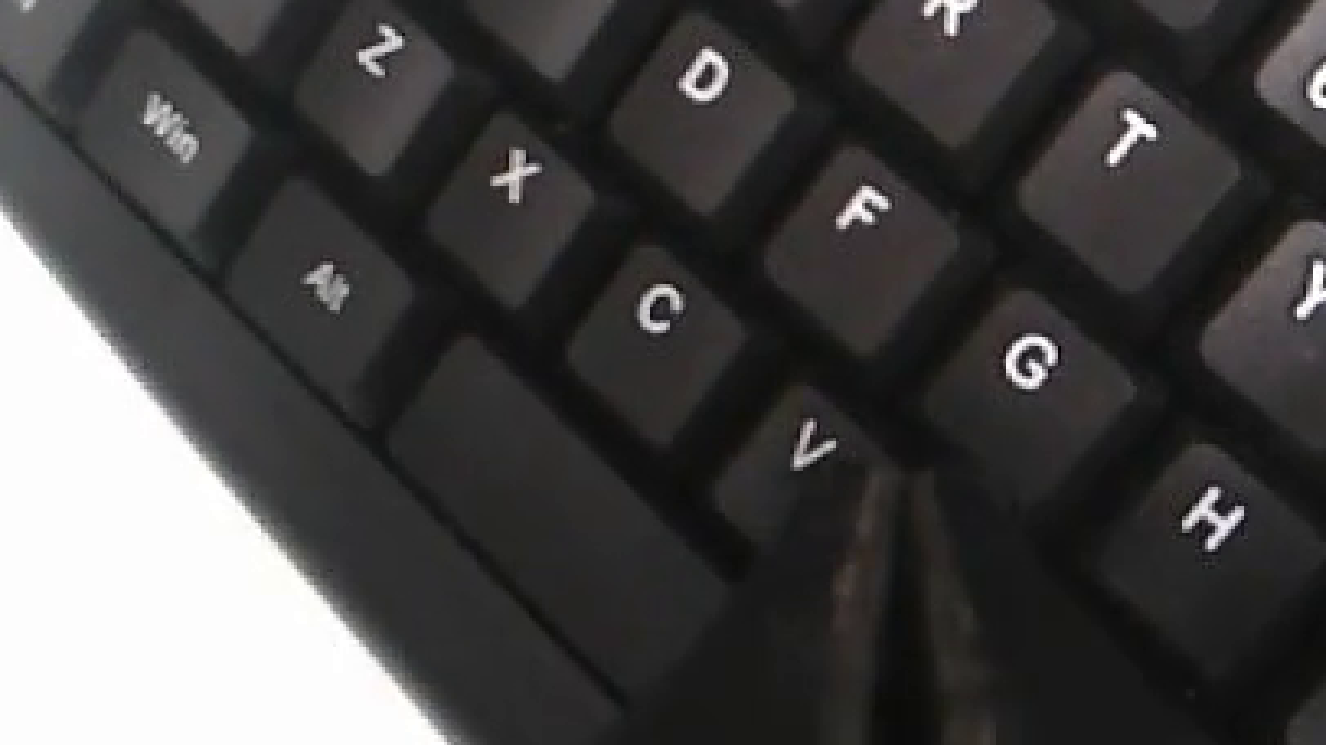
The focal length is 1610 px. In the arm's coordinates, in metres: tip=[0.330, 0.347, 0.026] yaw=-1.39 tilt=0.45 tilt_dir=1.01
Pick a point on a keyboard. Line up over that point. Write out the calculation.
Keyboard: at (948, 1)
Going straight down, the gripper lands at: (961, 604)
Error right in the image ≈ -0.003 m
Error up in the image ≈ 0.050 m
Image right, in the arm's axes = (cos(yaw), sin(yaw)) = (cos(-1.39), sin(-1.39)) = (0.180, -0.984)
Image up, in the arm's axes = (-sin(yaw), cos(yaw)) = (0.984, 0.180)
Move = error right × image right + error up × image up = -0.003 × (0.180, -0.984) + 0.050 × (0.984, 0.180) = (0.049, 0.012) m
New position = tip + move = (0.330, 0.347) + (0.049, 0.012) = (0.379, 0.359) m
Distance to move = √(0.049² + 0.012²) = 0.050 m
Lined up already (within 0.02 m)? 0.050 ≥ 0.02, so no
